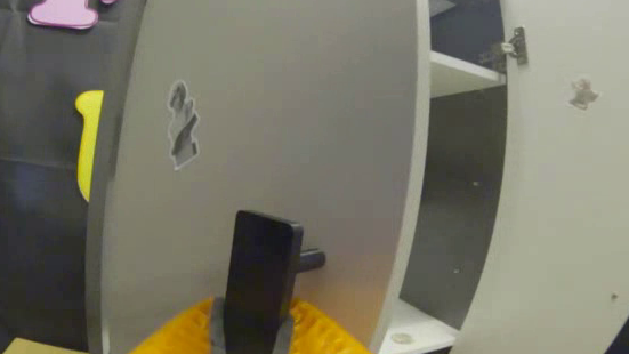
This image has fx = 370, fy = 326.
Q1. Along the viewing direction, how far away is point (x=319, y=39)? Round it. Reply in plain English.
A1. Maybe 10 cm.

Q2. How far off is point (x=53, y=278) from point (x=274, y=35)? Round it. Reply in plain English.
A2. Close to 56 cm.

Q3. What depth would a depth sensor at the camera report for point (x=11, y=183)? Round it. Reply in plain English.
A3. 40 cm from the camera.

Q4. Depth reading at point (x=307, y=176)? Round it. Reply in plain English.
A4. That's 11 cm.

